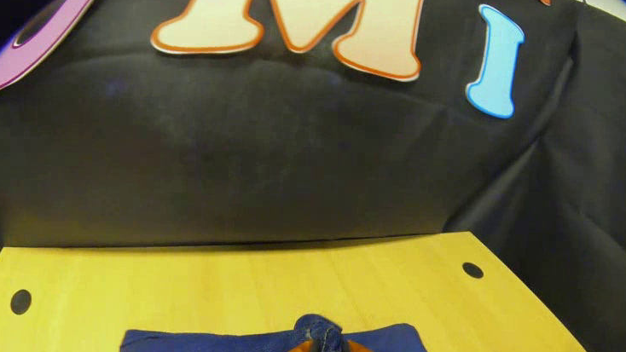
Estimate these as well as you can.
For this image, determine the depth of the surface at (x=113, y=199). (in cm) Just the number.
30.4

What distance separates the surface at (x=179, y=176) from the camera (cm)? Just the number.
32.3

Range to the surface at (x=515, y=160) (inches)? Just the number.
20.8

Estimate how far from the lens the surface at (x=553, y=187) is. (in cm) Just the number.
51.7

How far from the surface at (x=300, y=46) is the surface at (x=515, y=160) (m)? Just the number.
0.564

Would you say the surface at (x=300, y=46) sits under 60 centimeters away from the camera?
Yes

